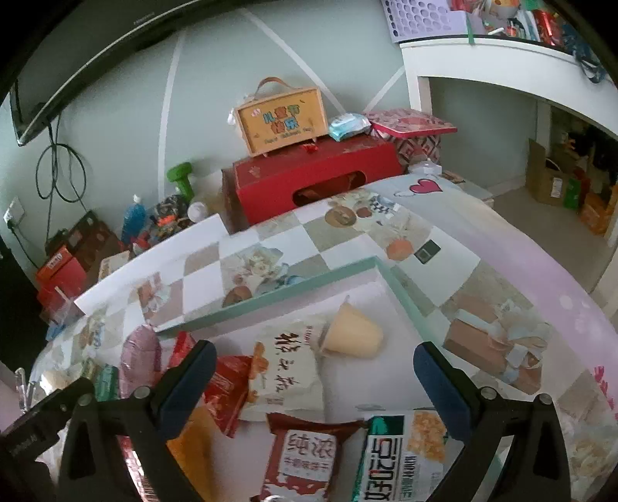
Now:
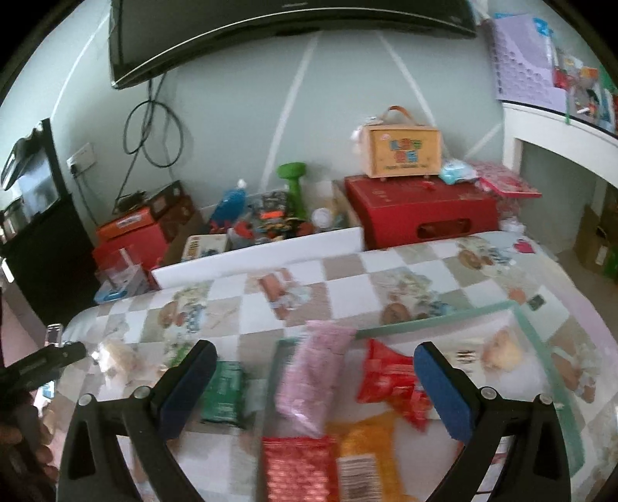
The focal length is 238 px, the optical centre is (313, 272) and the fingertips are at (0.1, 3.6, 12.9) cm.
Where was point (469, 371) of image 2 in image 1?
[289, 361]
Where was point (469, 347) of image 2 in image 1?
[300, 329]
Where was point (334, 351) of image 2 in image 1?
[139, 349]
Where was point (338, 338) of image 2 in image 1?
[140, 335]
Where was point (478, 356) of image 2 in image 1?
[309, 341]
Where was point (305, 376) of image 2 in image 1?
[122, 372]
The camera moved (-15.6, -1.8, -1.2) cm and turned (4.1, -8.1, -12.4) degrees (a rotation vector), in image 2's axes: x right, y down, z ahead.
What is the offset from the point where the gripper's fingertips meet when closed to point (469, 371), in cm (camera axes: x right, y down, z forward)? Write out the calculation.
Same point in image 1: (289, 361)
Lens distortion: too large to triangulate
Depth ~ 17.5 cm
Right of the camera ~ 14.8 cm
Down from the camera ~ 9.3 cm
Offset = (right, down, depth) - fingertips = (14.8, 9.3, 17.5) - (0.1, 3.6, 12.9) = (14.7, 5.7, 4.6) cm
Between the fingers? no
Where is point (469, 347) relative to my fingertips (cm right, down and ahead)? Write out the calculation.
Same point in image 1: (300, 329)
Lens distortion: too large to triangulate
Depth ~ 19.6 cm
Right of the camera ~ 15.9 cm
Down from the camera ~ 7.6 cm
Offset = (right, down, depth) - fingertips = (15.9, 7.6, 19.6) - (0.1, 3.6, 12.9) = (15.8, 4.0, 6.7) cm
Between the fingers? no
